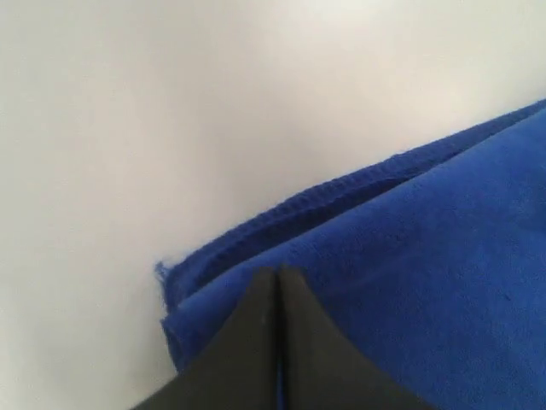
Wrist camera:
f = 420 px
Query: Report the depth value at the surface at (128, 344).
[a] 72.1 centimetres
[b] 7.4 centimetres
[c] 15.8 centimetres
[d] 33.7 centimetres
Result: c
Query: Report the depth value at the surface at (128, 114).
[a] 58.9 centimetres
[b] 18.0 centimetres
[c] 39.7 centimetres
[d] 26.7 centimetres
Result: b
Query: Report the depth value at the surface at (25, 185).
[a] 28.8 centimetres
[b] 51.1 centimetres
[c] 91.0 centimetres
[d] 16.2 centimetres
Result: d
Query: Report the depth value at the surface at (95, 184).
[a] 9.9 centimetres
[b] 5.8 centimetres
[c] 28.9 centimetres
[d] 16.9 centimetres
Result: d
Query: Report the depth value at the surface at (392, 29).
[a] 12.0 centimetres
[b] 46.6 centimetres
[c] 23.6 centimetres
[d] 92.0 centimetres
Result: c
